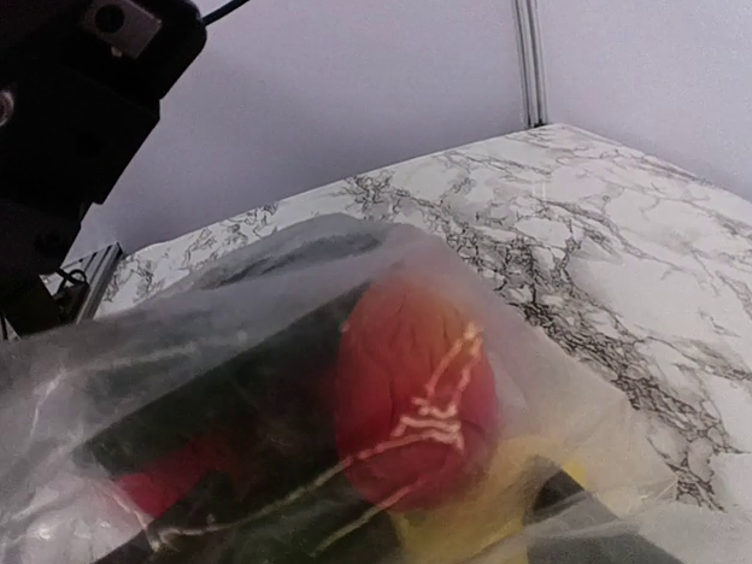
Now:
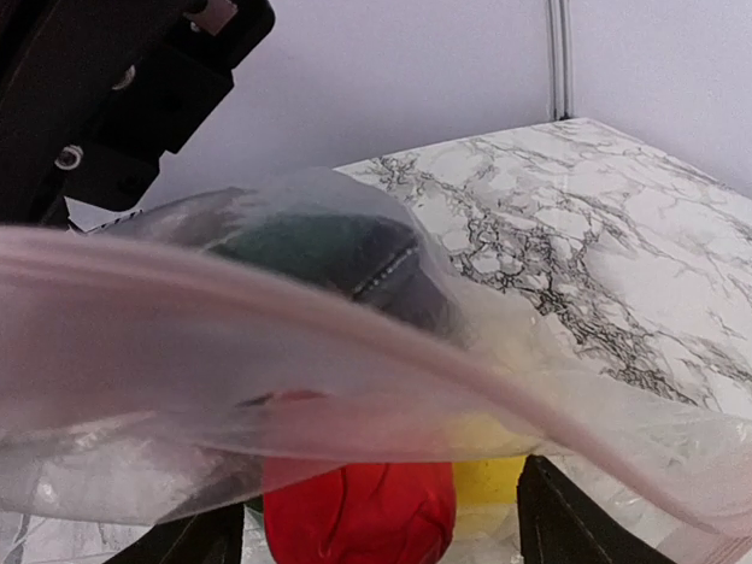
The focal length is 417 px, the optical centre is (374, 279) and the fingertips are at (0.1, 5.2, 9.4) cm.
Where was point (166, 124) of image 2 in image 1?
[84, 171]
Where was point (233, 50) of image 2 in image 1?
[160, 75]
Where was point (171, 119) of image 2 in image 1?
[88, 165]
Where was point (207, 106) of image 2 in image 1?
[132, 147]
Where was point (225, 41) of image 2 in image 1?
[150, 65]
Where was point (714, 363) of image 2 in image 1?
[708, 364]
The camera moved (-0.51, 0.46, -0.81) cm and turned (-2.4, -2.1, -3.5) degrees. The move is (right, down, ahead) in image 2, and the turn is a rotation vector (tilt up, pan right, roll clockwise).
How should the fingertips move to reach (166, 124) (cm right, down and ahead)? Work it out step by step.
Match in image 1: (84, 171)
Lens distortion: too large to triangulate
Estimated depth ≈ 9.1 cm
Right of the camera ≈ -5.2 cm
Down from the camera ≈ -3.9 cm
Offset = (right, down, depth) - fingertips = (-5.2, -3.9, 9.1) - (0.1, 5.2, 9.4) = (-5.3, -9.1, -0.3) cm
Between the fingers? no
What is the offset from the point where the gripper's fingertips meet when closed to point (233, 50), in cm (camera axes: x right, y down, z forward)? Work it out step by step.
Match in image 1: (160, 75)
Lens distortion: too large to triangulate
Estimated depth ≈ 8.8 cm
Right of the camera ≈ -3.5 cm
Down from the camera ≈ -5.7 cm
Offset = (right, down, depth) - fingertips = (-3.5, -5.7, 8.8) - (0.1, 5.2, 9.4) = (-3.6, -10.9, -0.6) cm
Between the fingers? no
